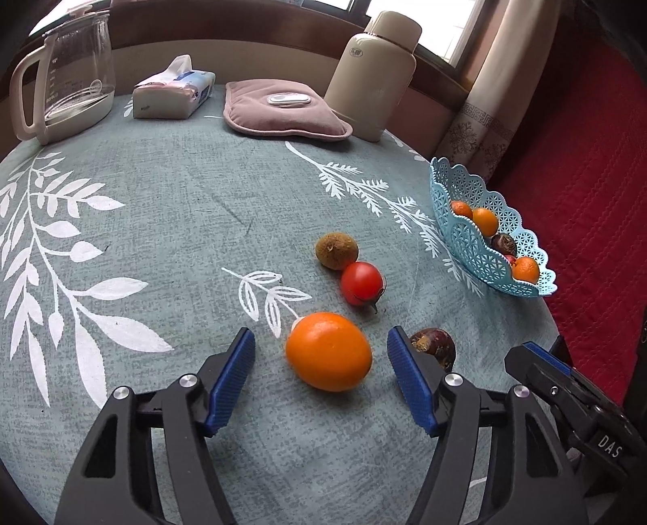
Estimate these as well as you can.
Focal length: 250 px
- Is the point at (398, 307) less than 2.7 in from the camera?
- No.
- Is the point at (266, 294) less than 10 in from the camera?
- Yes.
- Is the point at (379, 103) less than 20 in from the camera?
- Yes.
